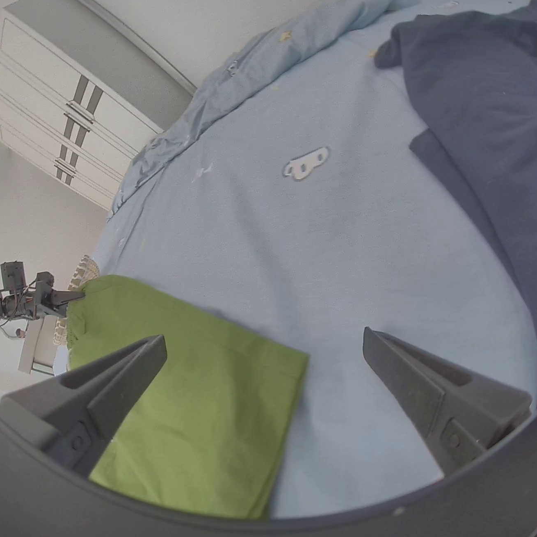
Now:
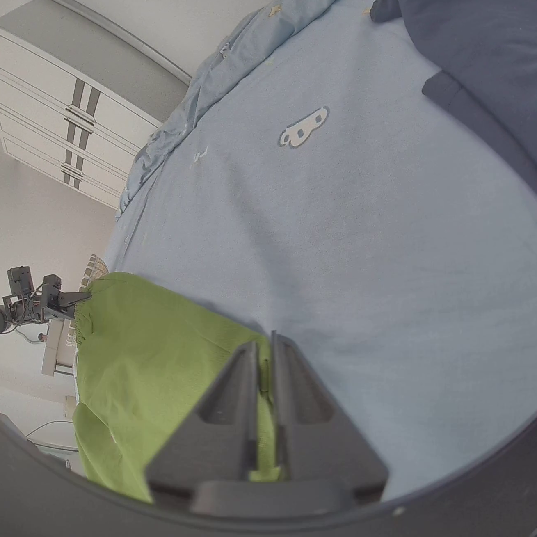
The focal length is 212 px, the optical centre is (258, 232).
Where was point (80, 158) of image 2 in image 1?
[75, 155]
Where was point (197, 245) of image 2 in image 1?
[202, 258]
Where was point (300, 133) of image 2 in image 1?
[303, 167]
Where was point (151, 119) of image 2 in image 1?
[151, 123]
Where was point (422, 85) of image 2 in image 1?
[410, 140]
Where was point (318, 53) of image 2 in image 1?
[322, 89]
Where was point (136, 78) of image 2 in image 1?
[139, 81]
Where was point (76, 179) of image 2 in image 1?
[69, 175]
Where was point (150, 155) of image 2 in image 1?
[148, 161]
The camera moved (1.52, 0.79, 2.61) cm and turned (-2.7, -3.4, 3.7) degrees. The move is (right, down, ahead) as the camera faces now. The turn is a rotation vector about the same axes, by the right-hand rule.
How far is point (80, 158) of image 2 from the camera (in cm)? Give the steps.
In image 1: (75, 155)
Lens distortion: too large to triangulate
Depth ~ 144.3 cm
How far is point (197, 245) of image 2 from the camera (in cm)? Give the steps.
In image 1: (202, 258)
Lens distortion: small
With the camera's turn undone = (202, 258) rotated by (2.7, 3.4, -3.7) degrees = (217, 251)
Disparity in x = 217 - 197 = 20 px
Pixels from centre = 217 - 258 = -41 px
Depth = (focal length * move right - pixels from centre * move ahead) / disparity = (212 * 1.52 - (-41) * 2.61) / 20 = (322.24 - (-107.01)) / 20 = 429.25 / 20 = 21.5 cm
